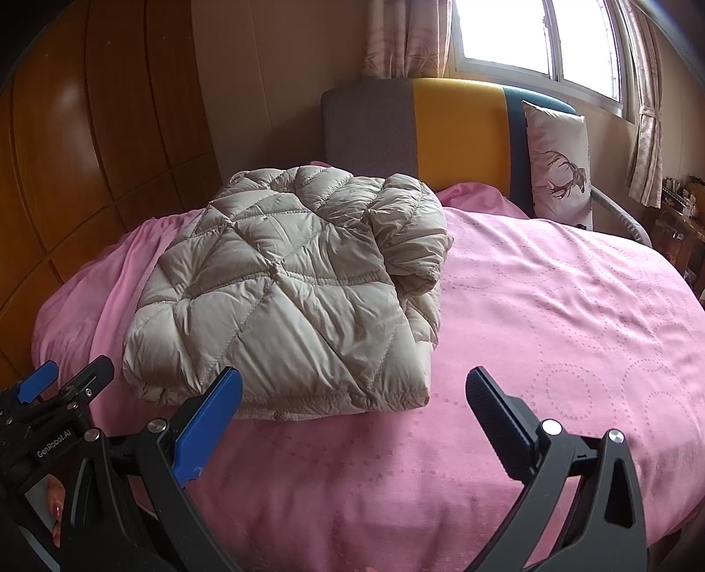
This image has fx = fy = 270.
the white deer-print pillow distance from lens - 793mm
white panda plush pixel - Not found
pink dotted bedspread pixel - (550,317)
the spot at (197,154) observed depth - 1238mm
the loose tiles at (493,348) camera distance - No loose tiles in this image
